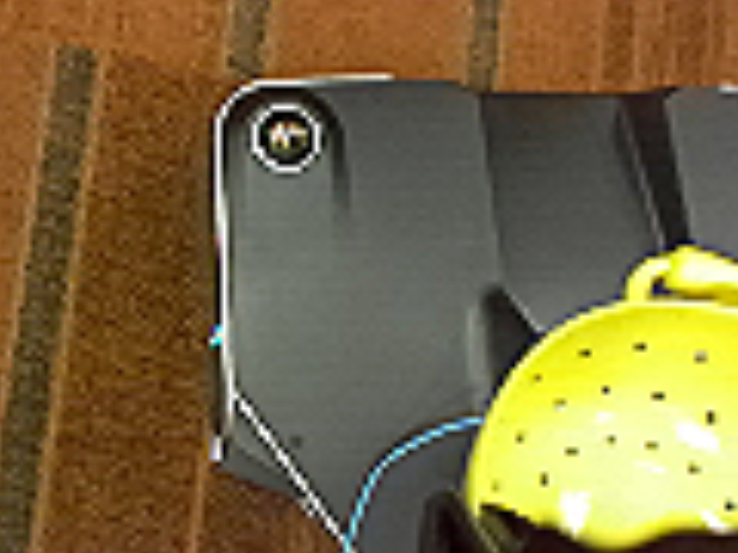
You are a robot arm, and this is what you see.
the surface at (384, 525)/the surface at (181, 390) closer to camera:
the surface at (384, 525)
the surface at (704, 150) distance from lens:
535 mm
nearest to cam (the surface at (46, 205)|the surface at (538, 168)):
the surface at (538, 168)
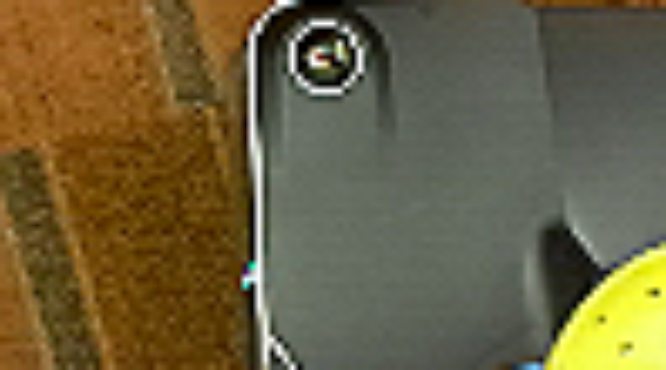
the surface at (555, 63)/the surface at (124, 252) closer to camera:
the surface at (555, 63)
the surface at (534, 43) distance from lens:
473 mm
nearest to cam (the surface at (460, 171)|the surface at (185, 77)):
the surface at (460, 171)
